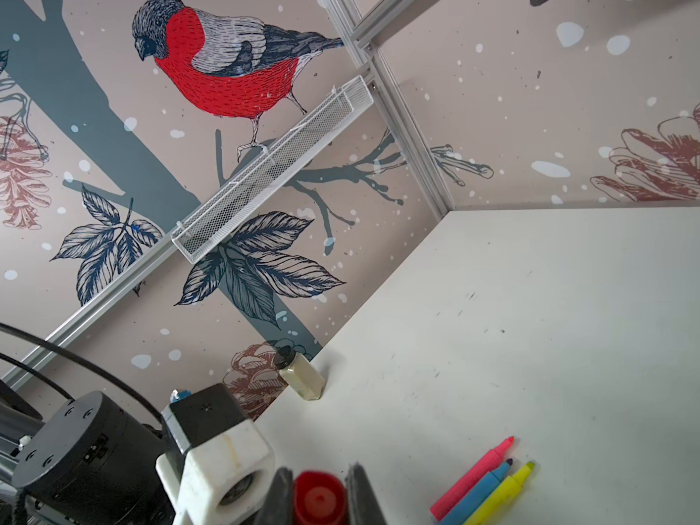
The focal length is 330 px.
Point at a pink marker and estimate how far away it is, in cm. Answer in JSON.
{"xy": [491, 460], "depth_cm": 36.1}
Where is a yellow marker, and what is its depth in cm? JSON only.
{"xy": [501, 498], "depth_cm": 33.2}
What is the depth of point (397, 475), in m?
0.427
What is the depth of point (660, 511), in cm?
26.9
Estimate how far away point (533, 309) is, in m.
0.474
